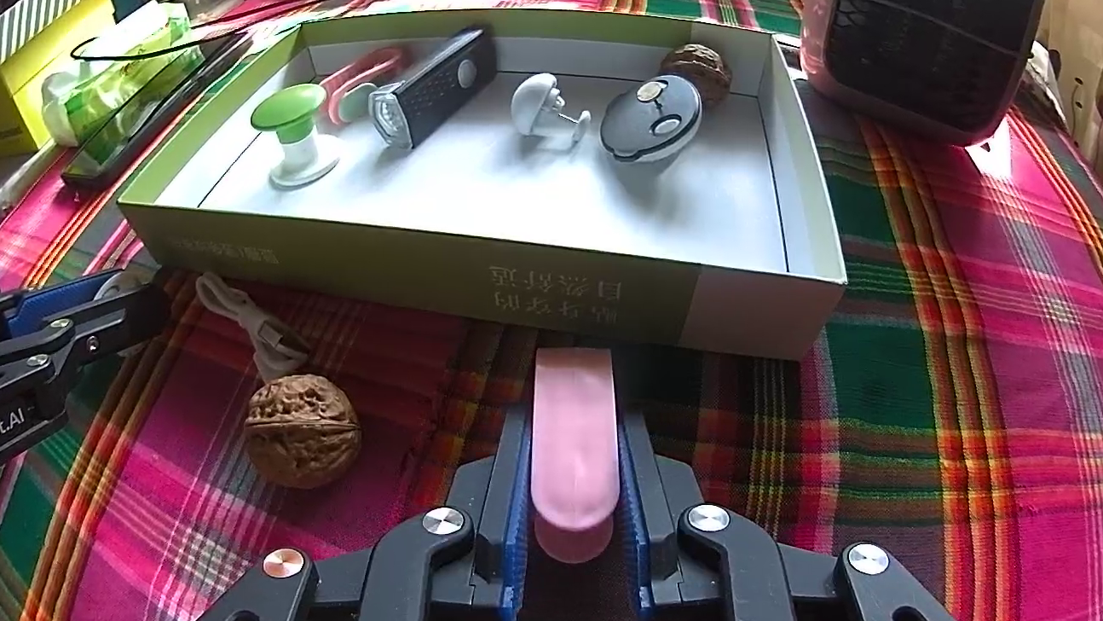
Q: Which way should I push the walnut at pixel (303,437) to get it closer to the pink clip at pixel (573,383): right or left, from the camera's view?
A: right
Q: If a scanner moves across this frame left to right, which of the pink clip or the walnut gets scanned earlier?
A: the walnut
